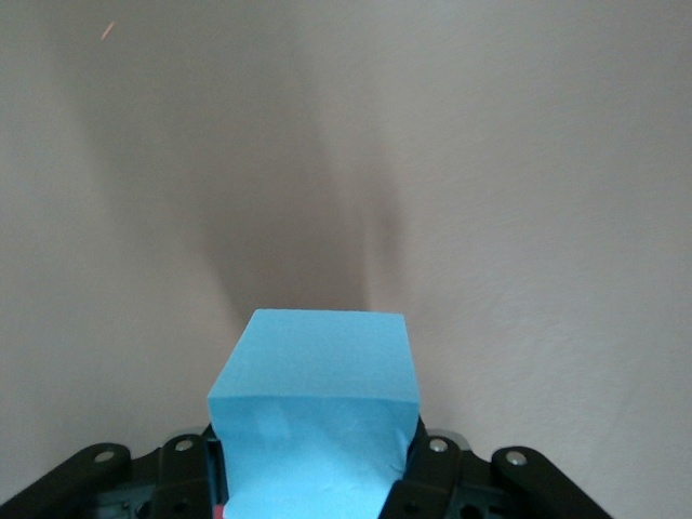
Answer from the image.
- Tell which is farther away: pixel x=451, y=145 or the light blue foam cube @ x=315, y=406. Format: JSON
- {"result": "pixel x=451, y=145"}
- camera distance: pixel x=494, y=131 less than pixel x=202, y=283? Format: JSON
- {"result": true}
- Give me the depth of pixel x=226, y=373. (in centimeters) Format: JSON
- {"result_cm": 12.3}
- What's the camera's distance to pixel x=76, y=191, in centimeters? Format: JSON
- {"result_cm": 21.5}
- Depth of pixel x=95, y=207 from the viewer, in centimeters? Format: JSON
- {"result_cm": 21.6}
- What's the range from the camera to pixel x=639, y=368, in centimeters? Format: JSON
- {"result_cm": 20.5}
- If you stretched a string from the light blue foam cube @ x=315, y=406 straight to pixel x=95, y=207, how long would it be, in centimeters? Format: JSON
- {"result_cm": 17.3}
